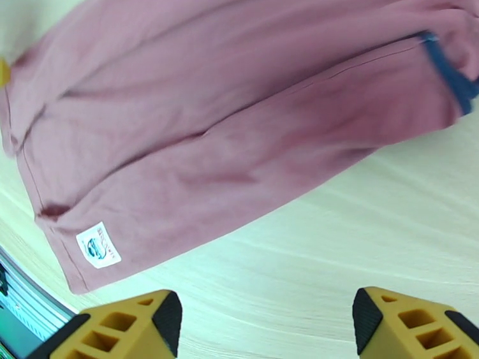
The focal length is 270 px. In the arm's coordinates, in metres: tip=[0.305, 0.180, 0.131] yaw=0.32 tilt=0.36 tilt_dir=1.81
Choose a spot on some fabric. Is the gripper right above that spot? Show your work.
Fabric: pixel (190, 101)
Spot straight below the gripper: (261, 214)
Offset right in the image ≈ -0.054 m
Offset up in the image ≈ 0.091 m
Image right, in the arm's axes = (cos(yaw), sin(yaw)) = (cos(0.32), sin(0.32)) = (0.949, 0.315)
Image up, in the arm's axes = (-sin(yaw), cos(yaw)) = (-0.315, 0.949)
Move = offset right * image right + offset up * image up = -0.054 * (0.949, 0.315) + 0.091 * (-0.315, 0.949) = (-0.080, 0.069) m
Target = tip + move = (0.305, 0.180) + (-0.080, 0.069) = (0.225, 0.249) m
Length of the move = sqrt((-0.080)^2 + 0.069^2) = 0.106 m
Lined up (within 0.02 m)? 0.106 >= 0.02, so no
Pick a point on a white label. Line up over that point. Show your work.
White label: pixel (98, 249)
Spot straight below the gripper: (261, 214)
Offset right in the image ≈ -0.162 m
Offset up in the image ≈ -0.039 m
Image right, in the arm's axes = (cos(yaw), sin(yaw)) = (cos(0.32), sin(0.32)) = (0.949, 0.315)
Image up, in the arm's axes = (-sin(yaw), cos(yaw)) = (-0.315, 0.949)
Move = offset right * image right + offset up * image up = -0.162 * (0.949, 0.315) + (-0.039) * (-0.315, 0.949) = (-0.141, -0.088) m
Target = tip + move = (0.305, 0.180) + (-0.141, -0.088) = (0.164, 0.092) m
Length of the move = sqrt((-0.141)^2 + (-0.088)^2) = 0.166 m
Lined up to begin with (within 0.02 m)? 0.166 >= 0.02, so no
